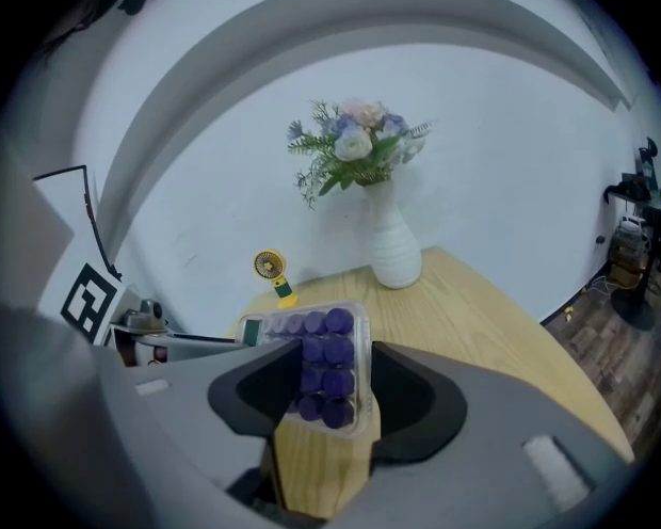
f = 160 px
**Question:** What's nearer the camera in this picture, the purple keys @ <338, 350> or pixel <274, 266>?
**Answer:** The purple keys @ <338, 350>.

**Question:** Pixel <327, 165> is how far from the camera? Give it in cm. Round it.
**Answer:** Roughly 21 centimetres.

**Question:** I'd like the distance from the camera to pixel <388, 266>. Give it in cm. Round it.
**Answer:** Roughly 28 centimetres.

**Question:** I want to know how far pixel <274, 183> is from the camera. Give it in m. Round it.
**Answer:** Roughly 0.40 metres.

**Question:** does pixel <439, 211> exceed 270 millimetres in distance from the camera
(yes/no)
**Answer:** Yes.

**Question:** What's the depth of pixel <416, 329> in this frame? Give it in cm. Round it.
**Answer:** Roughly 20 centimetres.

